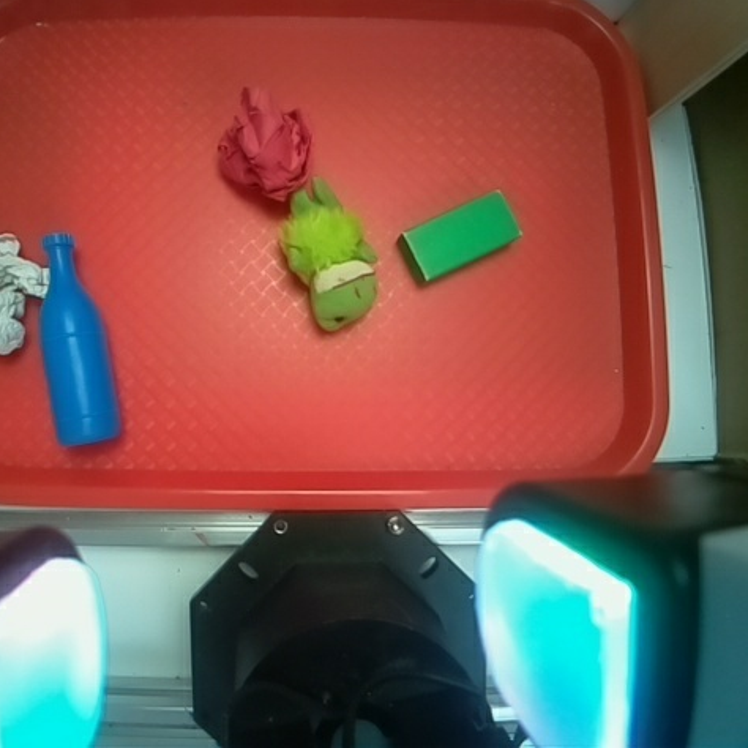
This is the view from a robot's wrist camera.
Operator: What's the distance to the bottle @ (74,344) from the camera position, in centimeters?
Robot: 25.8 centimeters
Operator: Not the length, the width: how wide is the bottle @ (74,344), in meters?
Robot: 0.032 meters
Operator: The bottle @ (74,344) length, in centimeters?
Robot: 10.7 centimeters
